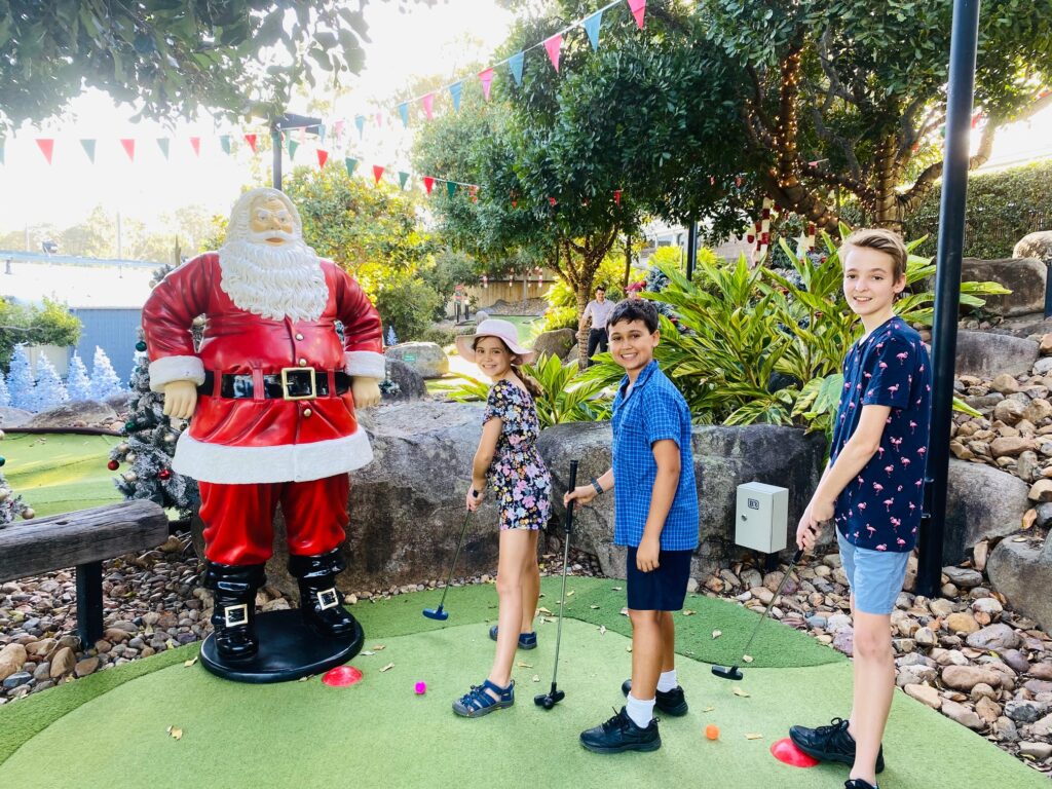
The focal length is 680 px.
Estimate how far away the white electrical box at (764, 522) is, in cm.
339.3
